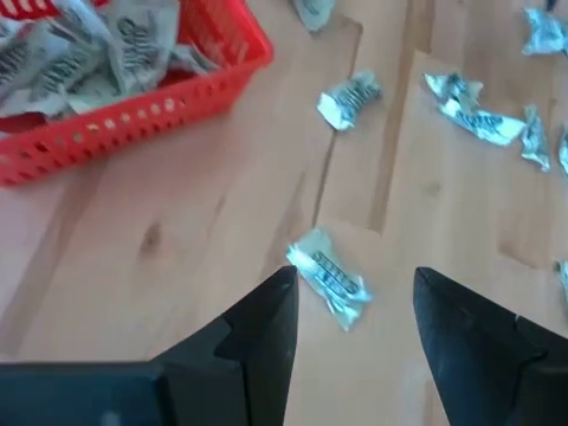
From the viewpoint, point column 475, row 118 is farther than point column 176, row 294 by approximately 2.5 inches.
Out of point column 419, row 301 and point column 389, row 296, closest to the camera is point column 419, row 301.
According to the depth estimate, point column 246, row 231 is 8.7 inches from the camera.
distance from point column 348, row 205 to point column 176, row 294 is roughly 4.4 inches
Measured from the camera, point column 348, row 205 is 9.4 inches away.
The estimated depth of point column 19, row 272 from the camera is 7.6 inches.
